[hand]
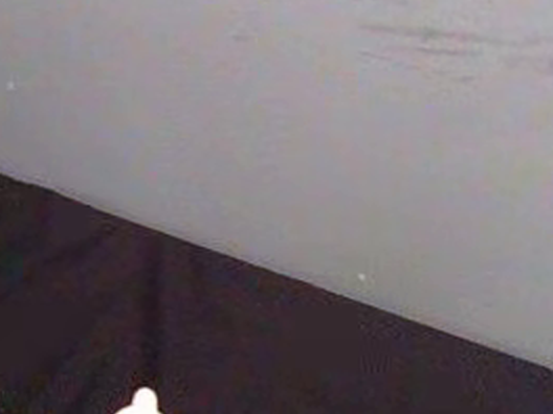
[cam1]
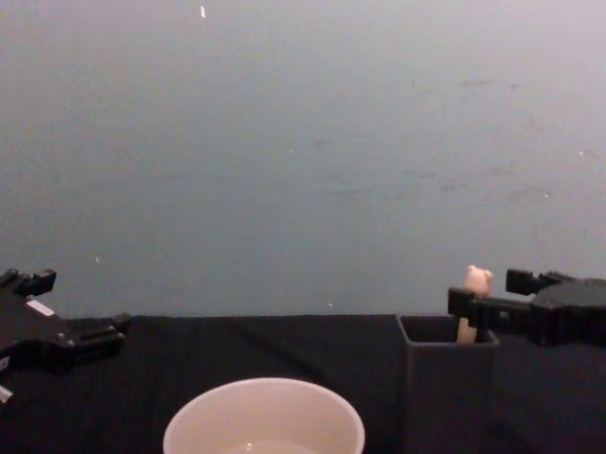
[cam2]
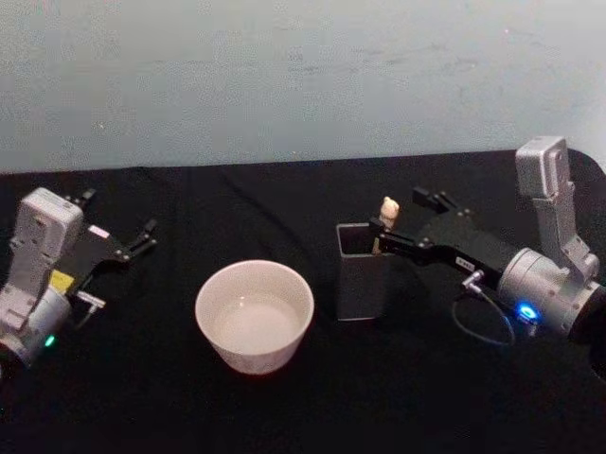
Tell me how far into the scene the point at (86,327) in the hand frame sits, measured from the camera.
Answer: 0.451 metres
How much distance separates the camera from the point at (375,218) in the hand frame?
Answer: 0.469 metres
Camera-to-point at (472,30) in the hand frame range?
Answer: 0.399 metres
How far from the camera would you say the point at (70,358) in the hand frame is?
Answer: 0.426 metres
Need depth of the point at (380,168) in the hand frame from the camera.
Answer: 0.454 metres
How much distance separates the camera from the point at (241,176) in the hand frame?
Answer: 0.506 metres
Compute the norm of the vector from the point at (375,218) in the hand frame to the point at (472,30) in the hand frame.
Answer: 0.118 metres
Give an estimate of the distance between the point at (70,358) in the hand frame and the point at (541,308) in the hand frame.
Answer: 0.242 metres
